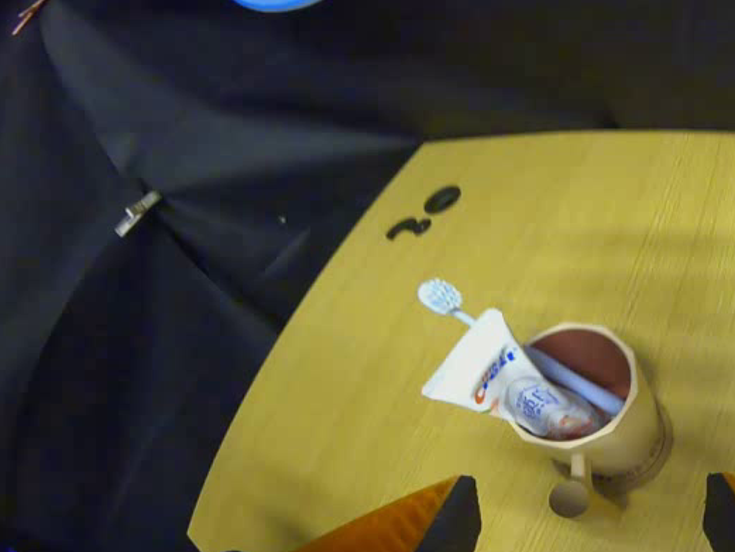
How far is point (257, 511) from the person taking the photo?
0.430 meters

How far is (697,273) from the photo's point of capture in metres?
0.292

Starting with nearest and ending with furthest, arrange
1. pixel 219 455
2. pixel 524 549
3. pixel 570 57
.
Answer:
pixel 524 549 < pixel 570 57 < pixel 219 455

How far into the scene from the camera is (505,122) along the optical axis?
52.6 centimetres

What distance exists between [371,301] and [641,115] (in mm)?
387

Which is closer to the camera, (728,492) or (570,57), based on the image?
(728,492)

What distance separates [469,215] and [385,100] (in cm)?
21.6

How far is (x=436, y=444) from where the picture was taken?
0.363m

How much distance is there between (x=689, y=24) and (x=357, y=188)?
0.593m

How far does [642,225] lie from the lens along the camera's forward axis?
0.360 meters

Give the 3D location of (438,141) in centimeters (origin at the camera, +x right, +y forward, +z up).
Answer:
(9.3, 65.1, 22.5)

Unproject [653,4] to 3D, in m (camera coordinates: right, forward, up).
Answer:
(0.189, 0.247, 0.253)

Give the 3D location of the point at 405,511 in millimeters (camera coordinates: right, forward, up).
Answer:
(4, 121, -79)

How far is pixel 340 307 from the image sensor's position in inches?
22.84

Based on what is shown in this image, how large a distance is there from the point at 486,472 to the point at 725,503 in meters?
0.250

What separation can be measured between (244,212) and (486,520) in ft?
2.336

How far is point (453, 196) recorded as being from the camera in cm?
57.8

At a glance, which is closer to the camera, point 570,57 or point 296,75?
point 570,57

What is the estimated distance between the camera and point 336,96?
0.586m

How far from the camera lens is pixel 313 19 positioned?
0.445m

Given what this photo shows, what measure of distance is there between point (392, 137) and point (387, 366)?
399mm

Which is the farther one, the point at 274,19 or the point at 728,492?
the point at 274,19

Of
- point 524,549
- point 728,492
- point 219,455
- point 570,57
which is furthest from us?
point 219,455
